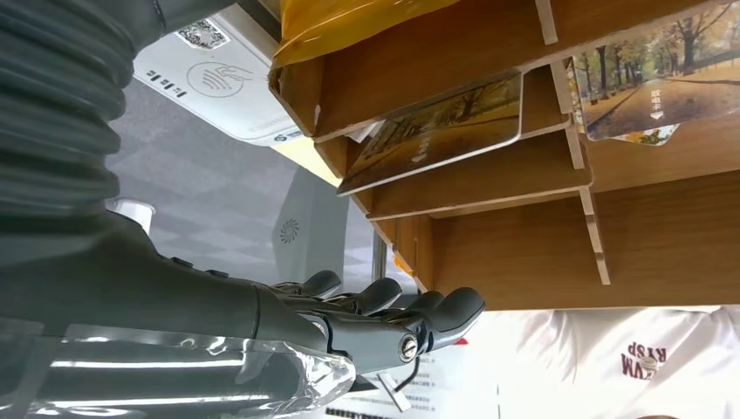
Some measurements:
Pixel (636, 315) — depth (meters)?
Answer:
Around 0.701 meters.
